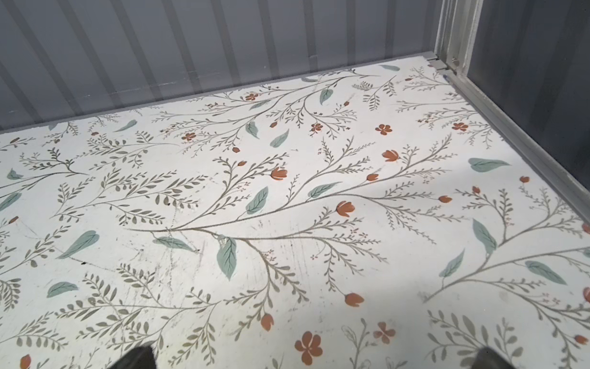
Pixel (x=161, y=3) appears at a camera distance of 40 cm.
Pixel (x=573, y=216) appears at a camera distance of 23 cm.
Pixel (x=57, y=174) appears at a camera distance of 35 cm.
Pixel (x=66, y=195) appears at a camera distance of 33 cm.
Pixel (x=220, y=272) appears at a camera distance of 24 cm.
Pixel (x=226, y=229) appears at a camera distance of 27 cm.
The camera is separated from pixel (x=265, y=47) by 44 cm.
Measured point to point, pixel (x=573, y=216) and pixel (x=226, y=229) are 27 cm apart.
